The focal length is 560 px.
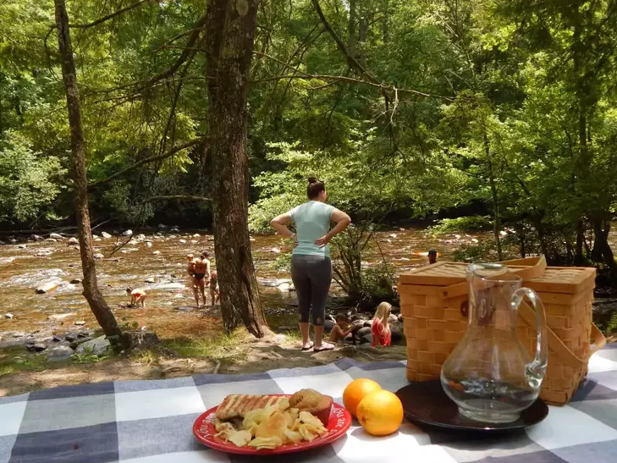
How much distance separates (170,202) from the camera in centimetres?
2610

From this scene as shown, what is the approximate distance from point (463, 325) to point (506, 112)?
11356mm

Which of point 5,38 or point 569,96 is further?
point 569,96

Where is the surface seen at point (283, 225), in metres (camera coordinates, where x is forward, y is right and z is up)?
(5.27, -0.23, 0.05)

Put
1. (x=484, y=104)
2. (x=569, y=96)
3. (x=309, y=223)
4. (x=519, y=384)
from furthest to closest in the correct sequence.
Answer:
1. (x=569, y=96)
2. (x=484, y=104)
3. (x=309, y=223)
4. (x=519, y=384)

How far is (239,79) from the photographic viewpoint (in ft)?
17.8

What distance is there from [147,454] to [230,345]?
3952 millimetres

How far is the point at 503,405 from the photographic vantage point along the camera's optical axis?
1215 millimetres

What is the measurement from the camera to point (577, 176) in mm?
9220

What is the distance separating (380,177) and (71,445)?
30.1ft

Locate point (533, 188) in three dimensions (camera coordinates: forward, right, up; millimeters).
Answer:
(9988, 4007, 767)

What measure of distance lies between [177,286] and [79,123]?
8172 millimetres

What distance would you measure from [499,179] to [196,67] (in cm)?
620

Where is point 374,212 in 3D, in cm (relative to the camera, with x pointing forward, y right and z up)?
(1085, 127, 37)

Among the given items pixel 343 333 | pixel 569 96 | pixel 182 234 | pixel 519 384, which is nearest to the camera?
pixel 519 384

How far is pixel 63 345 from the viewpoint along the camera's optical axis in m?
8.70

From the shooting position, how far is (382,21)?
27.3 m

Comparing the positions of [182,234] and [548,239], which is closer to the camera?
[548,239]

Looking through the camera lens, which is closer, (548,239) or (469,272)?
(469,272)

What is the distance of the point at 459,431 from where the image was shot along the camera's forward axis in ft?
4.03

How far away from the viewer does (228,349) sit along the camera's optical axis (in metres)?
4.91

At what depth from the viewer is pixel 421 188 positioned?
10.6 meters

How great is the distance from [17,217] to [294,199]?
1685 cm
